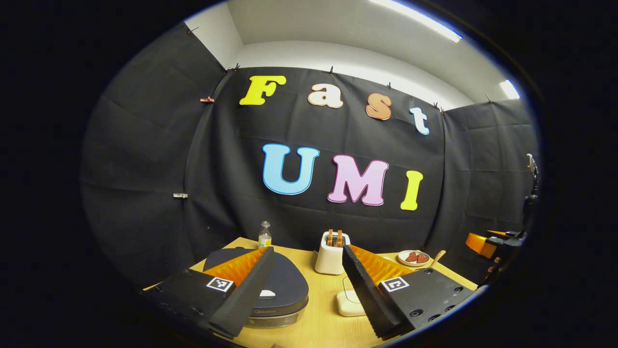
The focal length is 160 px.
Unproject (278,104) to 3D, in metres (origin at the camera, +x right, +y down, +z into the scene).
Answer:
(-0.197, -0.531, 0.900)

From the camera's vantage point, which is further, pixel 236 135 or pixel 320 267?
pixel 236 135

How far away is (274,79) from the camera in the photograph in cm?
90.9

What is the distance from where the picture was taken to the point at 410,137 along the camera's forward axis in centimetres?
82.2

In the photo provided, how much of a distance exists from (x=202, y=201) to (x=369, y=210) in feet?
3.449

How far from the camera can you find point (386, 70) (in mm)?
921

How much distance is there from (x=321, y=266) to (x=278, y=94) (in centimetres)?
114.9

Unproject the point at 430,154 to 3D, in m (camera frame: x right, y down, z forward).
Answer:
(0.807, -0.163, 0.781)

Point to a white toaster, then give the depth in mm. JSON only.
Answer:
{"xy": [332, 253], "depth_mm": 522}

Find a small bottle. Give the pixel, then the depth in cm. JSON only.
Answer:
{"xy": [264, 235], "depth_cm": 67.5}

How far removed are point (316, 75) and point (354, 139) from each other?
64.8 centimetres

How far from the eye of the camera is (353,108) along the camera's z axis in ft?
2.900

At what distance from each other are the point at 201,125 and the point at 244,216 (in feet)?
2.507

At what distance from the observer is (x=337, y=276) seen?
51.3 cm

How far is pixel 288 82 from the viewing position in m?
0.917

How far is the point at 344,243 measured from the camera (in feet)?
1.956

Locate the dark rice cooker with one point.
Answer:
(289,289)

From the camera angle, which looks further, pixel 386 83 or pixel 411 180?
pixel 386 83

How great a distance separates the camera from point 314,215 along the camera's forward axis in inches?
33.58

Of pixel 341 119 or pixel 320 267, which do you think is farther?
pixel 341 119

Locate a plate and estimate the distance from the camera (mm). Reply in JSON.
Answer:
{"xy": [414, 257], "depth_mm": 602}
